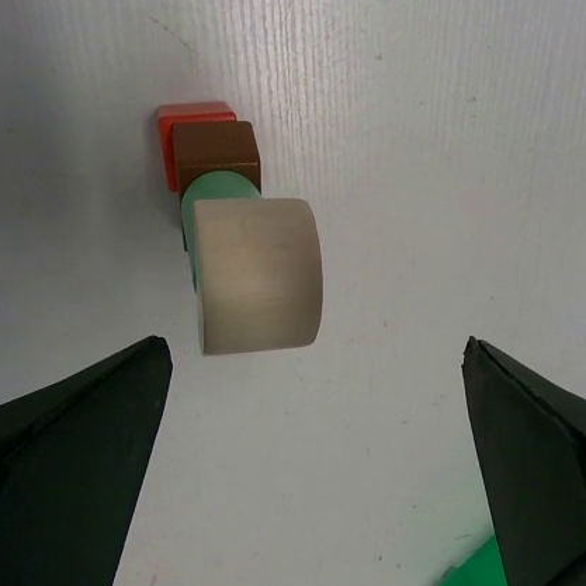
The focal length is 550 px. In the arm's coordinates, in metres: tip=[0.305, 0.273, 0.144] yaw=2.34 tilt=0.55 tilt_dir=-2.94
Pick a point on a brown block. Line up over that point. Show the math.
Brown block: at (205, 146)
Spot straight below the gripper: (315, 349)
Offset right in the picture ≈ -0.017 m
Offset up in the picture ≈ 0.040 m
Picture right, in the arm's axes = (cos(yaw), sin(yaw)) = (cos(2.34), sin(2.34)) = (-0.696, 0.718)
Picture up, in the arm's axes = (-sin(yaw), cos(yaw)) = (-0.718, -0.696)
Move = offset right × picture right + offset up × picture up = -0.017 × (-0.696, 0.718) + 0.040 × (-0.718, -0.696) = (-0.017, -0.040) m
Goal = tip + move = (0.305, 0.273) + (-0.017, -0.040) = (0.288, 0.233) m
Length of the move = √((-0.017)² + (-0.040)²) = 0.043 m
Lined up already (within 0.02 m)? 0.043 ≥ 0.02, so no
